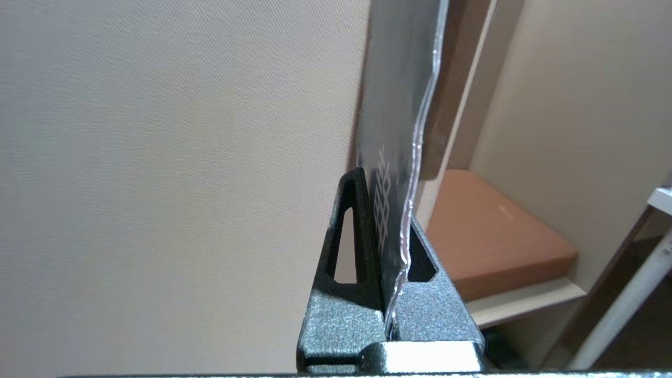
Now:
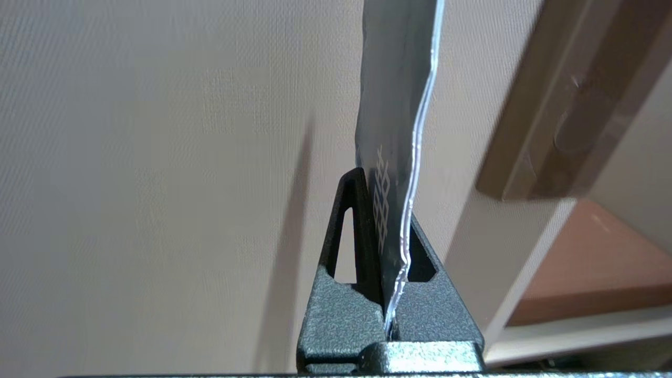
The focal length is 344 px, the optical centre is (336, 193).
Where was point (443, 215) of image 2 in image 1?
[327, 199]
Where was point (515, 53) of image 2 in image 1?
[357, 64]
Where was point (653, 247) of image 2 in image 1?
[547, 229]
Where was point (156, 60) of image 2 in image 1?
[45, 72]
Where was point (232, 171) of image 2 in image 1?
[127, 167]
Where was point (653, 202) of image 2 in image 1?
[545, 190]
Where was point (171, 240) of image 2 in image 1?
[75, 232]
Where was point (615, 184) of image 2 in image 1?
[517, 177]
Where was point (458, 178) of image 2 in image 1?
[332, 166]
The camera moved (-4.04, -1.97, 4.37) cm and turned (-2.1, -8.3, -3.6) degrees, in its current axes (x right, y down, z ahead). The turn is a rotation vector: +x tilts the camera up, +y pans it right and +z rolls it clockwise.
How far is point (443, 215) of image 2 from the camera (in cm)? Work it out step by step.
In image 1: (327, 199)
Lens distortion: small
Without the rotation = (327, 199) rotated by (2.1, 8.3, 3.6) degrees = (377, 187)
Shift in x = 377 − 443 = -66 px
Pixels from centre = 377 − 336 = 41 px
Depth = (focal length × move right − pixels from centre × move ahead) / shift = (344 × (-4.04) − 41 × 4.37) / (-66) = (-1389.76 − 179.17) / (-66) = -1568.93 / (-66) = 23.8 cm
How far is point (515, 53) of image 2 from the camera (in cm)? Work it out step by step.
In image 1: (357, 64)
Lens distortion: small
Without the rotation = (357, 64) rotated by (2.1, 8.3, 3.6) degrees = (417, 50)
Shift in x = 417 − 515 = -98 px
Pixels from centre = 417 − 336 = 81 px
Depth = (focal length × move right − pixels from centre × move ahead) / shift = (344 × (-4.04) − 81 × 4.37) / (-98) = (-1389.76 − 353.97) / (-98) = -1743.73 / (-98) = 17.8 cm
